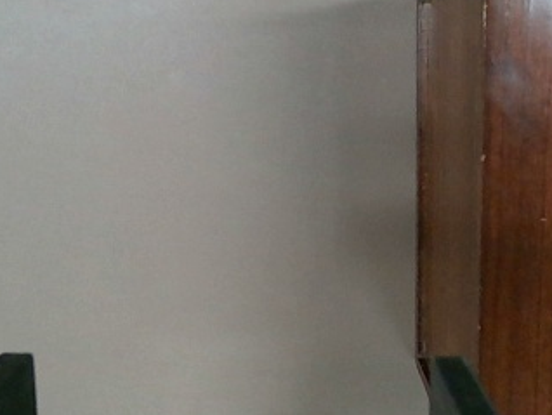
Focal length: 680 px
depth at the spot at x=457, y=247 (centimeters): 46.7
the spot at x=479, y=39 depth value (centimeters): 38.8
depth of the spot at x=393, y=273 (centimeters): 63.3
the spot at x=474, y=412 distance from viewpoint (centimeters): 12.9
